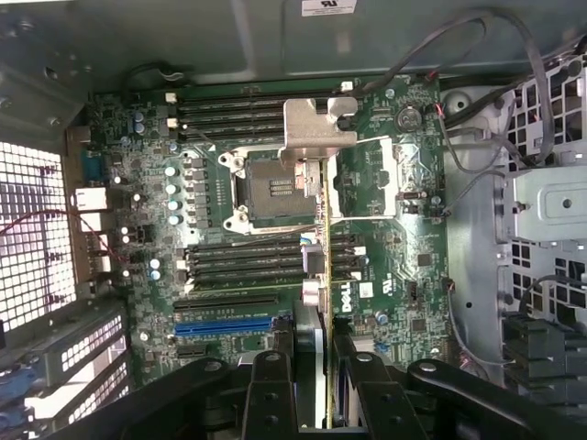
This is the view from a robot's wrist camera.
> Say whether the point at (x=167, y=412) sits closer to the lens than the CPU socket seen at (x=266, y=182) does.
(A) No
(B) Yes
B
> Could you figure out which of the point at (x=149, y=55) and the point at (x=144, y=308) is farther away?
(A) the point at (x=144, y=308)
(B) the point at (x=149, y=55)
A
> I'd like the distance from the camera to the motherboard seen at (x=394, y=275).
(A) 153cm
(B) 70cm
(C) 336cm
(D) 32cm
D
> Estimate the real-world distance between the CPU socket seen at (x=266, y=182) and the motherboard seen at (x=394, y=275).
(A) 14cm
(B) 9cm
A
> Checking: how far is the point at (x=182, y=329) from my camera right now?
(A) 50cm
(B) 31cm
B
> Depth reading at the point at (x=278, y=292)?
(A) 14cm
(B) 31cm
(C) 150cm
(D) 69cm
B
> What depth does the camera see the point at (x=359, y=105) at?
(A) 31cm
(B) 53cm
A
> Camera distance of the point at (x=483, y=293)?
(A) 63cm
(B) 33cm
B
